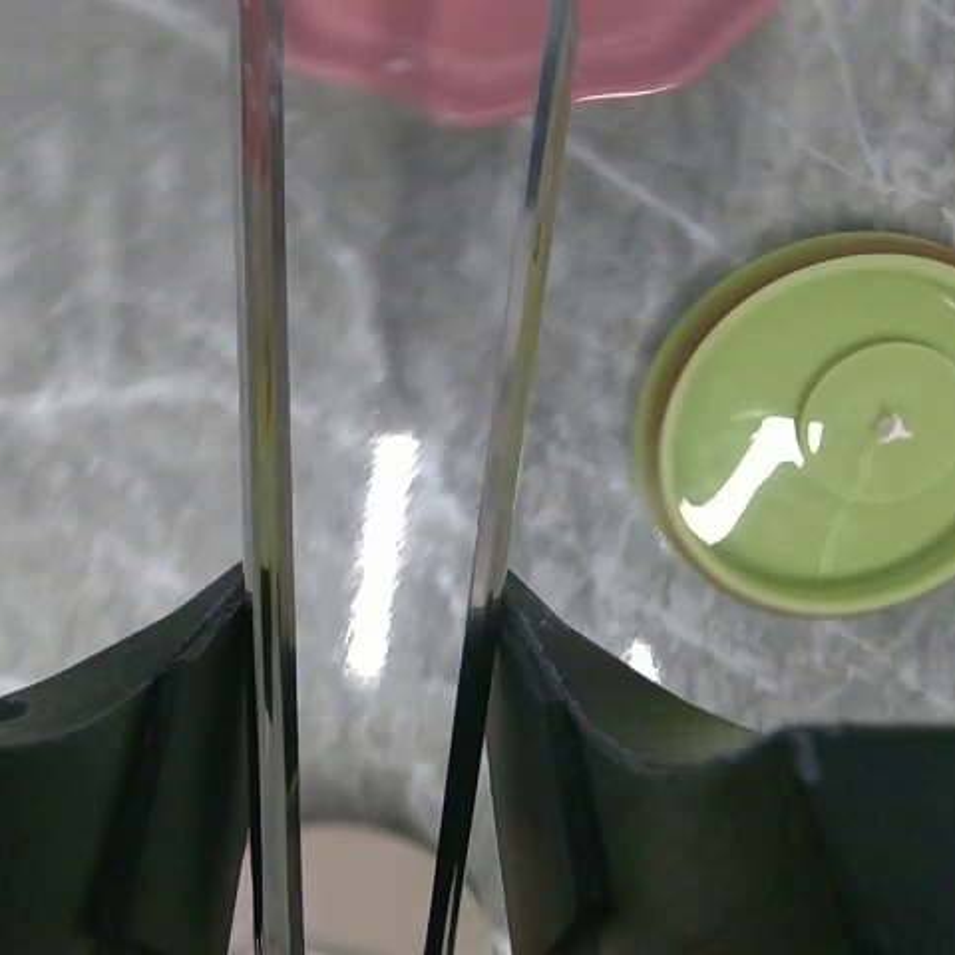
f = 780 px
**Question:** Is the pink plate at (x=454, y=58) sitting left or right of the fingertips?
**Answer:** right

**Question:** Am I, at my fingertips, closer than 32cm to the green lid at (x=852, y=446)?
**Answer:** yes

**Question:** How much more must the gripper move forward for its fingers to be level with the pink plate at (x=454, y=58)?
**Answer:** 13.2cm

